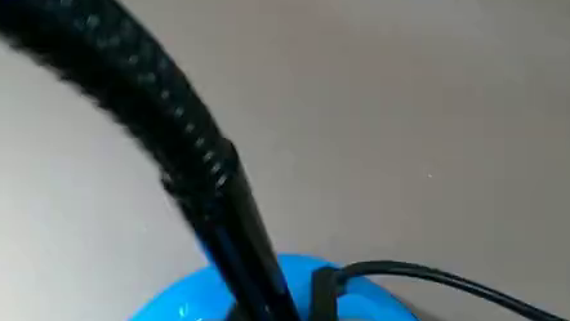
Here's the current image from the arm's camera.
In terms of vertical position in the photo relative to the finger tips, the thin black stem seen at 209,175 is further up.
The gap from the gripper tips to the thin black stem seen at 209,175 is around 10 centimeters.
